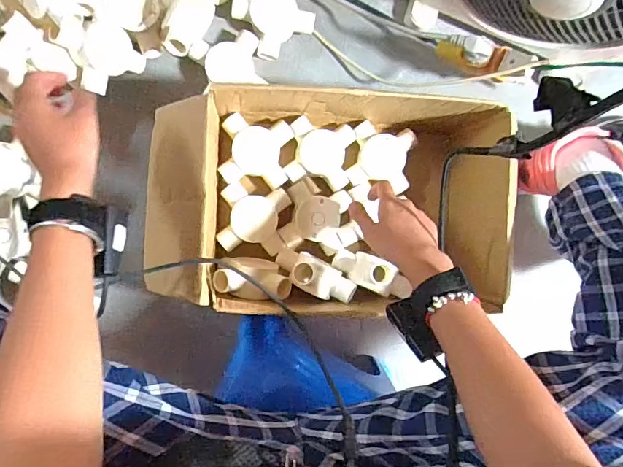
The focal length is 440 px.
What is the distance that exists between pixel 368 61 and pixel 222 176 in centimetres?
28.8

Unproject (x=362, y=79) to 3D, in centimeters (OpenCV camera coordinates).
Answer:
(8.0, -23.8, 68.7)

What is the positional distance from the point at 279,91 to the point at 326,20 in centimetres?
22.3

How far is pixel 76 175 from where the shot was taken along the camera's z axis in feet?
1.311

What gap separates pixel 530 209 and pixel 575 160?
13.1 cm

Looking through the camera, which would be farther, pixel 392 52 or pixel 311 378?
pixel 392 52

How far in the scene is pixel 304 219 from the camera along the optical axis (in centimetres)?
63.2

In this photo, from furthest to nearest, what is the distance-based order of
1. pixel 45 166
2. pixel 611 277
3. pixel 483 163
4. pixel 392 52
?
pixel 392 52 > pixel 483 163 > pixel 611 277 > pixel 45 166

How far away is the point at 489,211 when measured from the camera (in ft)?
1.925

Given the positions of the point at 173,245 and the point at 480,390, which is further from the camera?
the point at 173,245

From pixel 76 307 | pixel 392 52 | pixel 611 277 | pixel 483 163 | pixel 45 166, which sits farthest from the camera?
pixel 392 52

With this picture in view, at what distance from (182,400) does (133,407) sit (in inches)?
1.74

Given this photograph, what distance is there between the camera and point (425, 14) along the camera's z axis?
672mm

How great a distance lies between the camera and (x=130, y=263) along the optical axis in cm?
65.2

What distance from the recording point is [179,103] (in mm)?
543

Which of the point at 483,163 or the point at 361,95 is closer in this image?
the point at 361,95

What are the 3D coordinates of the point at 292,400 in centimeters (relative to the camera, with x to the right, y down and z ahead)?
(-2.1, 18.2, 48.3)

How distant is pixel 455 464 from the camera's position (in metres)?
0.373

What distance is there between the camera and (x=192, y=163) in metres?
0.505

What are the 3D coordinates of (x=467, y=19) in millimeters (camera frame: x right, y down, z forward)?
(224, -307, 636)

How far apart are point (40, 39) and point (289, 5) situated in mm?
322

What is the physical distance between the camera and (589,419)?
0.367 meters

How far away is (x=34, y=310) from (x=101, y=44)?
390mm
